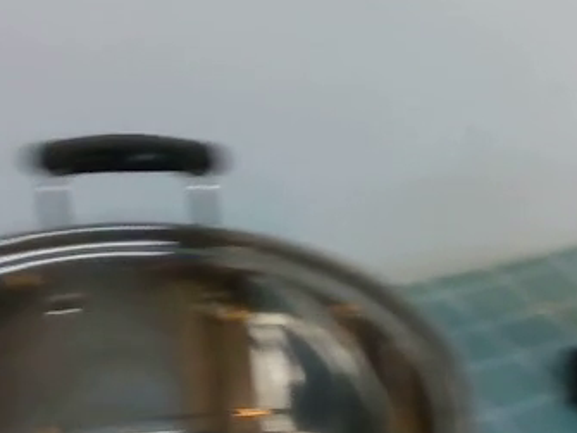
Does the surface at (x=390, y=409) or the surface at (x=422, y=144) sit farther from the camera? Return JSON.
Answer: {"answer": "surface at (x=422, y=144)"}
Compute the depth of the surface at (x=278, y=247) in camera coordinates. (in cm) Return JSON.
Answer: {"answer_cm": 46.3}
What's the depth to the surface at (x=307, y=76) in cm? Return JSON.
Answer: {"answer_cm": 60.8}
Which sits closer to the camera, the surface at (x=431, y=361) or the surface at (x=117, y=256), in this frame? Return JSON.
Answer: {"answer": "surface at (x=431, y=361)"}
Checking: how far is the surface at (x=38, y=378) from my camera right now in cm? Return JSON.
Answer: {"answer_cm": 47.3}
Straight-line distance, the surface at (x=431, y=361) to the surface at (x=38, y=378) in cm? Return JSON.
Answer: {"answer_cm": 18.1}
